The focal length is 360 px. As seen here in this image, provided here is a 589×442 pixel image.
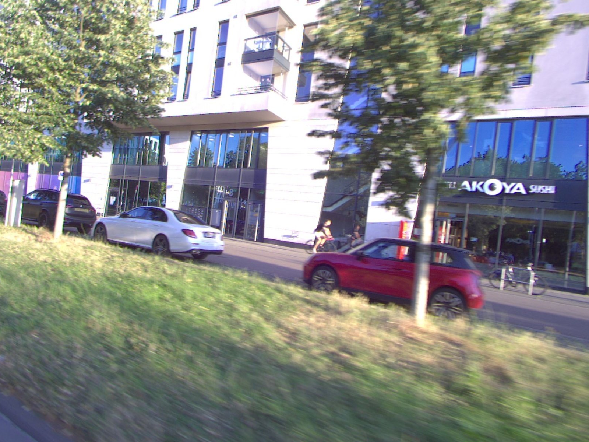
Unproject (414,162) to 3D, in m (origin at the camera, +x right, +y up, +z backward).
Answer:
(1.74, 0.81, -5.39)

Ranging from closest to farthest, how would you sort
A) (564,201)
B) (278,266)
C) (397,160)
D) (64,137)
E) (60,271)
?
(397,160)
(60,271)
(64,137)
(278,266)
(564,201)

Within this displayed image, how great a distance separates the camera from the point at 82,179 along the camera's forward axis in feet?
105

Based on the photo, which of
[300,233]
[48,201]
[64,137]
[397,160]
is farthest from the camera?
[300,233]

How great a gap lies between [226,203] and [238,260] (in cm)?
1634

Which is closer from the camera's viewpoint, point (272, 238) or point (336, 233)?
point (272, 238)

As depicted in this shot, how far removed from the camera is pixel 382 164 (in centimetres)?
620

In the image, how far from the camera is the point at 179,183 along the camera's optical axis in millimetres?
26026

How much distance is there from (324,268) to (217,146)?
60.8 feet

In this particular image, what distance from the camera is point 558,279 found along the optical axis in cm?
1551

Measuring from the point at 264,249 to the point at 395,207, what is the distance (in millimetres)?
12324

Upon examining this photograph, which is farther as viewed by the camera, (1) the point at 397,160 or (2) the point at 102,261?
(2) the point at 102,261

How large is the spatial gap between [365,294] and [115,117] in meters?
8.78

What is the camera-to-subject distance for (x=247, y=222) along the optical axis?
23.1 metres

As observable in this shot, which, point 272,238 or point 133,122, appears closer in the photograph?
point 133,122

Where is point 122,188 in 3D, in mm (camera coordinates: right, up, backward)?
(-14149, 2577, -29314)

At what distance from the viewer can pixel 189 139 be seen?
26.0 m

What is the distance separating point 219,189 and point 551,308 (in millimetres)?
19523

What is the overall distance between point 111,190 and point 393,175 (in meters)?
29.9

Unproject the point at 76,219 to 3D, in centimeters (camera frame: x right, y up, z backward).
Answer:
(-888, 5, -1439)

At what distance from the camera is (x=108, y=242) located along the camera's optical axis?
1176 cm

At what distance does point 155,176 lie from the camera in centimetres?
2752

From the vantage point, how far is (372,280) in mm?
7636
